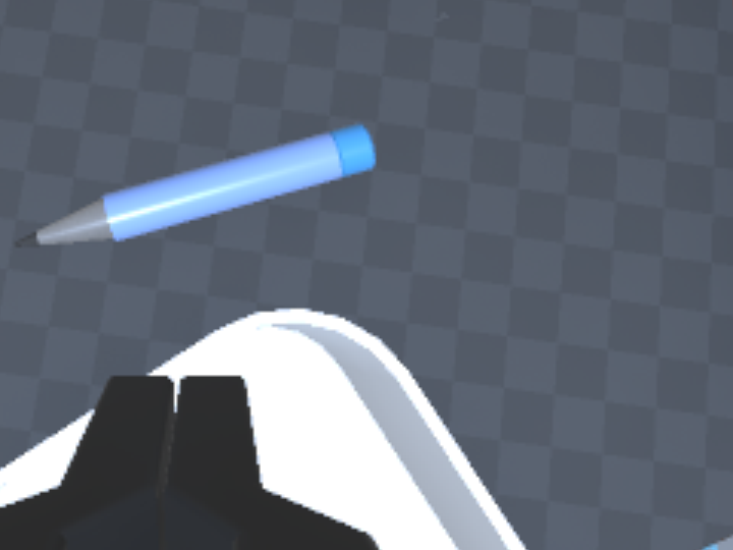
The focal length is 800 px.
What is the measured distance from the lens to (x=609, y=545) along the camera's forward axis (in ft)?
0.906

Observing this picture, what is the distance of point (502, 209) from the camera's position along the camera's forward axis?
0.279 m

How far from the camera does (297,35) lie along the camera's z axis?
270mm

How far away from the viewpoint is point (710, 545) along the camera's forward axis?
28.2 centimetres

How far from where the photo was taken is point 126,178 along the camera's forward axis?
256 millimetres

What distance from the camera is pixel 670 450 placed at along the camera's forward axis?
28.2 cm

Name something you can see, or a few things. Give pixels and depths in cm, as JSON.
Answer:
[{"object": "marker", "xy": [215, 187], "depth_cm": 24.6}]
